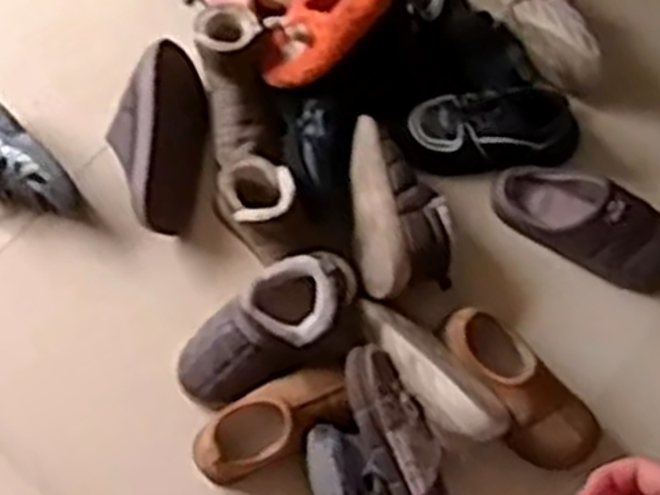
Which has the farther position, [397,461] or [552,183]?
[552,183]

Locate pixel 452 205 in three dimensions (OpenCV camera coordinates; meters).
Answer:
(0.182, -0.063, 1.547)

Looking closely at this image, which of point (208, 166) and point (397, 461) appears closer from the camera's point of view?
point (397, 461)

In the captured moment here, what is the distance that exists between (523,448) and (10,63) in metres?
0.980

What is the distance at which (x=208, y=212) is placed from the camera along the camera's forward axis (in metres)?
1.550

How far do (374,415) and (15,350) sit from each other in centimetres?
53.2

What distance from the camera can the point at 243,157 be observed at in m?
1.467

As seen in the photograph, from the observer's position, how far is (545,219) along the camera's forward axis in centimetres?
154.5

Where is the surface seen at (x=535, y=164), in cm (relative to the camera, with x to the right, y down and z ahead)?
(30.5, -12.3, 154.4)

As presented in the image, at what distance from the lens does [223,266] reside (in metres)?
1.538

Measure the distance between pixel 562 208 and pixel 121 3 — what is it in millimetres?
768

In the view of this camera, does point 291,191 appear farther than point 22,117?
No

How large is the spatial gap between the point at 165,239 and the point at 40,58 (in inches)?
15.08

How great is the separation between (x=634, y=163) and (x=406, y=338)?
480 millimetres

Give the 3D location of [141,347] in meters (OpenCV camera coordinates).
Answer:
(-0.270, 0.144, 1.523)

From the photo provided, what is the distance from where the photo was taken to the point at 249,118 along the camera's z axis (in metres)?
1.516

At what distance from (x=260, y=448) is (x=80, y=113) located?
0.598 m

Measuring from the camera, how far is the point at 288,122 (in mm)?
1512

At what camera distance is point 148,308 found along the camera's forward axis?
5.012 feet

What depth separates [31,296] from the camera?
151.2 cm

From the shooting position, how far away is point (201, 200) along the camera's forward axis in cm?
155.1
